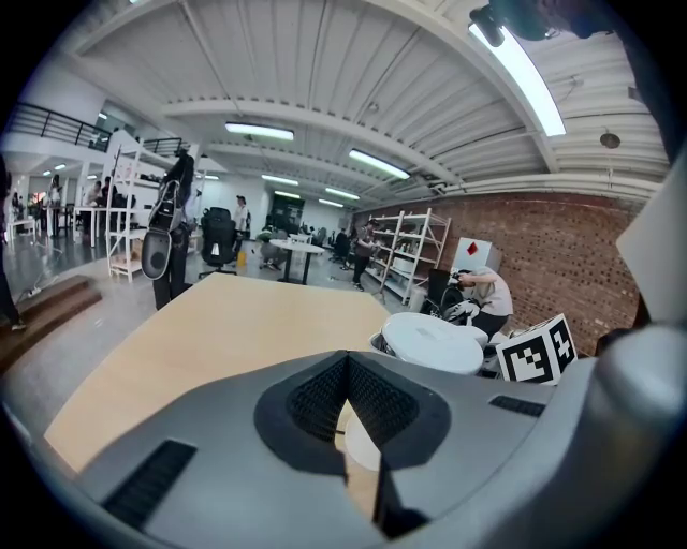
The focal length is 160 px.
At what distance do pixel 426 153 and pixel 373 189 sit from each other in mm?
2568

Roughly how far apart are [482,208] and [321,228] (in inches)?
191.50

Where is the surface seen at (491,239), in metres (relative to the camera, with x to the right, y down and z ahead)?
(2.481, -0.575, 2.216)

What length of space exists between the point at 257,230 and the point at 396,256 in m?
4.898

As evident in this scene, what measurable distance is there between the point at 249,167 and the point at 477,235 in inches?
257.21

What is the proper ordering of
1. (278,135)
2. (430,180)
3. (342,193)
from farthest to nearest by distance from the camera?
1. (342,193)
2. (430,180)
3. (278,135)

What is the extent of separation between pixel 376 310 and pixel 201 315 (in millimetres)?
792

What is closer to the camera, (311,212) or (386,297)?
(386,297)

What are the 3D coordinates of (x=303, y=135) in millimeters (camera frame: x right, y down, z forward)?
(-876, -2784, 2639)

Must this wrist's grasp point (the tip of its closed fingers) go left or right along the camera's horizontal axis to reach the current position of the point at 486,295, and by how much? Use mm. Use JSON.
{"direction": "right", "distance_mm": 1365}

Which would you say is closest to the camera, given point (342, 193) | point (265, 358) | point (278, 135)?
point (265, 358)

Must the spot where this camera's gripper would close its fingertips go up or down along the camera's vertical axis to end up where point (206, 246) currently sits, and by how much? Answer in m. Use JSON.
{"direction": "up", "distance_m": 0.444}

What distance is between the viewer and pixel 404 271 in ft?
11.604

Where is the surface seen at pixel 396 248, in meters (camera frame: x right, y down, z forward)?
(1.344, -0.668, 4.223)

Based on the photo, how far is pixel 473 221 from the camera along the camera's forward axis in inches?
100.66

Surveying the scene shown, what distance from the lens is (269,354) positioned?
419mm

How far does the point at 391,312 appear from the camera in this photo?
276.5 centimetres

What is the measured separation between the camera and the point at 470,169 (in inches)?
92.17

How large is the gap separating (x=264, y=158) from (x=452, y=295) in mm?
5239

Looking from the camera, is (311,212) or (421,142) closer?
(421,142)

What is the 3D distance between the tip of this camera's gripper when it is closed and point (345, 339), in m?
0.500

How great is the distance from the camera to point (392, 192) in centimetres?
436.8

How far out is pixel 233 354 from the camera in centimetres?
36.7

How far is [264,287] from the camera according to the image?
811 millimetres

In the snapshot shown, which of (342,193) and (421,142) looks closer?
(421,142)

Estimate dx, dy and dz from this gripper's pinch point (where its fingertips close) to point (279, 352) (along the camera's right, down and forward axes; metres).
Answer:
(-0.209, 0.186, 0.329)

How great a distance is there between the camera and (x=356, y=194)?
5280 mm
